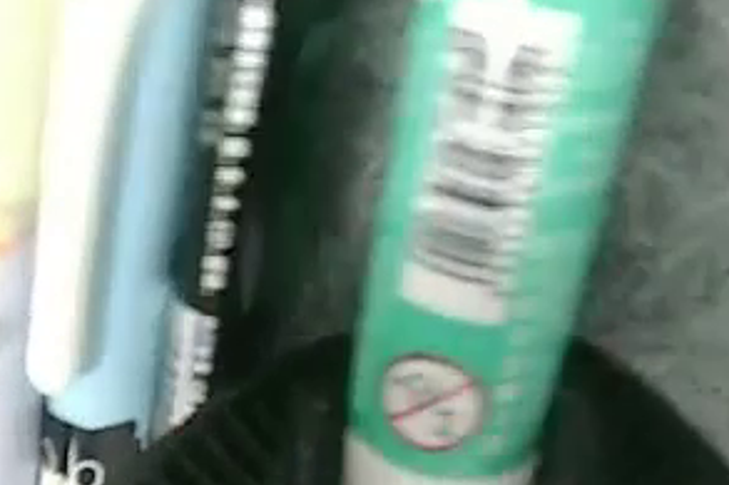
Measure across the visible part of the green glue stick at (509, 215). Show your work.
Real size ≈ 2.0 cm
Edge pixels: (383, 186), (601, 237)
Size in pixels = √((601 - 383)² + (237 - 186)²) = 224 px
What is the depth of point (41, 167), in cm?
10.3
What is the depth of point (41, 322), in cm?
10.8
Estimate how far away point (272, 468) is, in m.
0.102
